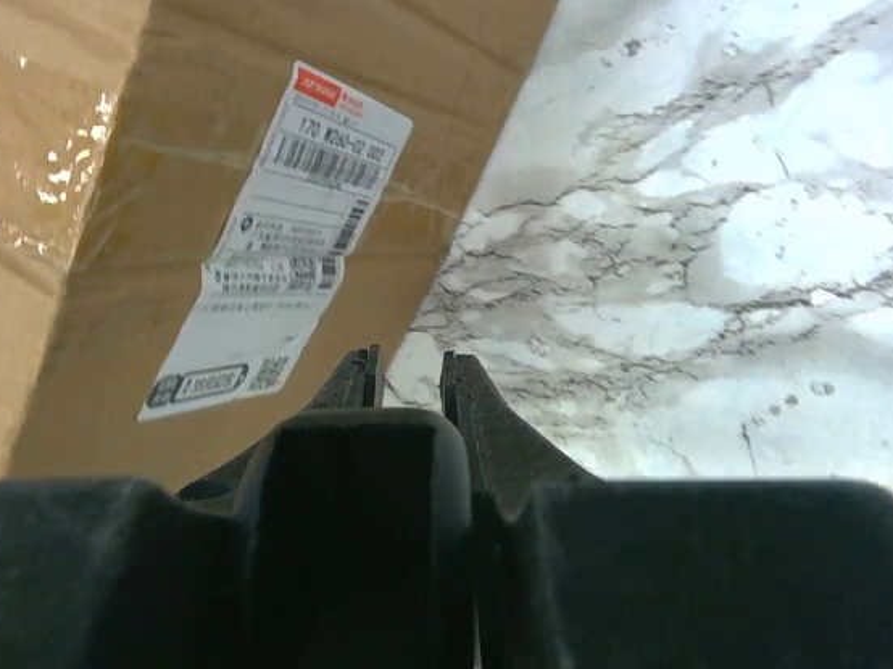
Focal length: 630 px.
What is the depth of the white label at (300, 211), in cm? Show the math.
Physical span ≈ 12.2 cm
Edge pixels: (212, 404), (356, 91)
Apparent span = √((356 - 212)² + (404 - 91)²) = 345 px
Depth = focal length · physical span / apparent span = 630 · 12.2 / 345 = 22.3 cm
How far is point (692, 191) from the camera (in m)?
0.276
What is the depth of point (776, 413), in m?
0.267
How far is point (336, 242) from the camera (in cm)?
24.0
